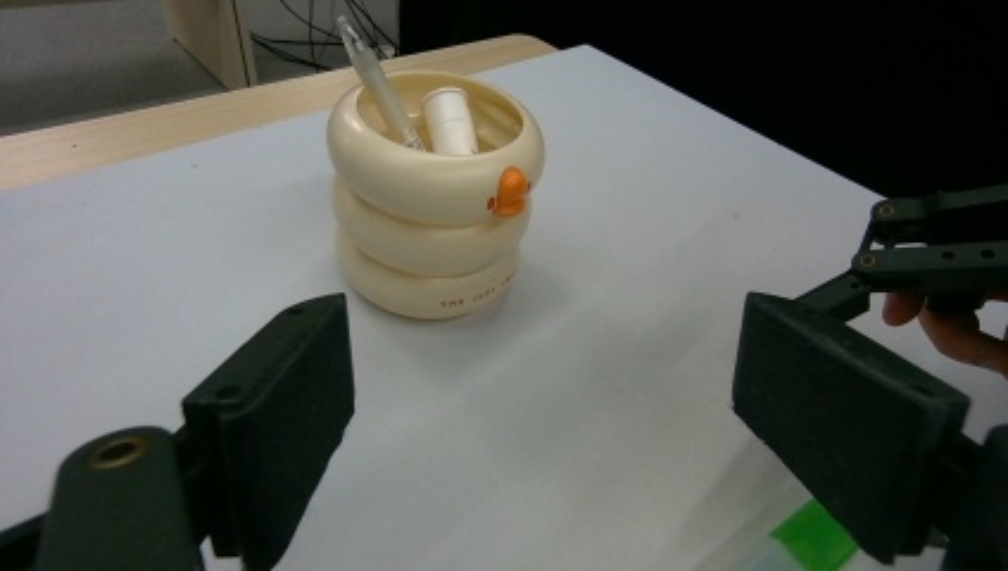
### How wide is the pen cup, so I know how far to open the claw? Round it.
About 4 inches across.

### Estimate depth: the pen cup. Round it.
It's about 8 inches away.

